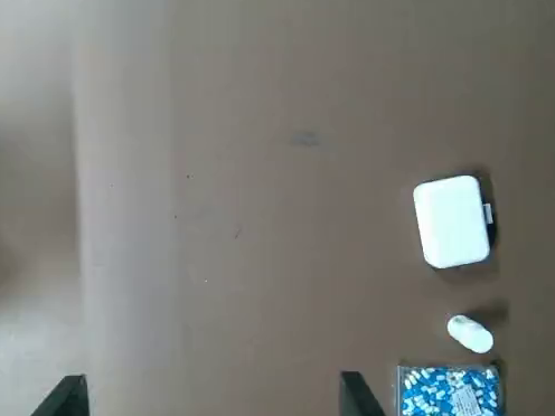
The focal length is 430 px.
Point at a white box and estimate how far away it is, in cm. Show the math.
Position in the image: (452, 220)
Edge pixels: (444, 179), (460, 264)
Size in the image = √((460 - 444)² + (264 - 179)²) = 86 px
Real size ≈ 10.7 cm
Distance from the camera = focal length · real size / size in the image = 430 · 10.7 / 86 = 53.5 cm
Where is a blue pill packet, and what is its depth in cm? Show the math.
Position in the image: (449, 395)
Edge pixels: (395, 397), (502, 395)
Size in the image = √((502 - 395)² + (397 - 395)²) = 107 px
Real size ≈ 14.0 cm
Distance from the camera = focal length · real size / size in the image = 430 · 14.0 / 107 = 56.3 cm
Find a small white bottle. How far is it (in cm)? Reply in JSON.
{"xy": [471, 334], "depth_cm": 52.3}
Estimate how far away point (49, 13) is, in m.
0.564
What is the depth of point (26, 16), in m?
0.565
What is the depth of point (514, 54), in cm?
54.6
